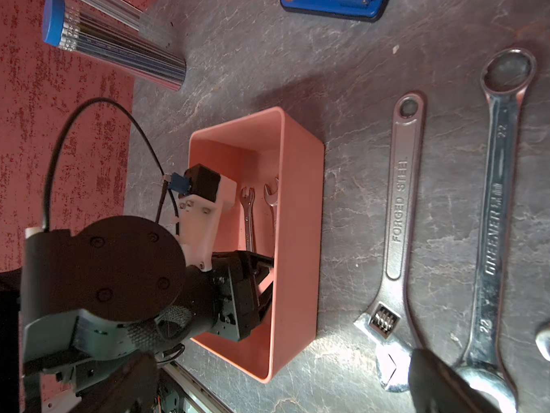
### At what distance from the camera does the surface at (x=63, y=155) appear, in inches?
approx. 26.0 in

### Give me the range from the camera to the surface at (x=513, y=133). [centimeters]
approx. 20.3 cm

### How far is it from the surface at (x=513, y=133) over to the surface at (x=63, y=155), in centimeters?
approx. 82.6 cm

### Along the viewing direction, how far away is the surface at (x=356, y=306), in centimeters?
approx. 27.7 cm

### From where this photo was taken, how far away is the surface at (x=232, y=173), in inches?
approx. 15.2 in

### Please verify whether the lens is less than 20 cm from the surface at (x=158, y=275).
yes

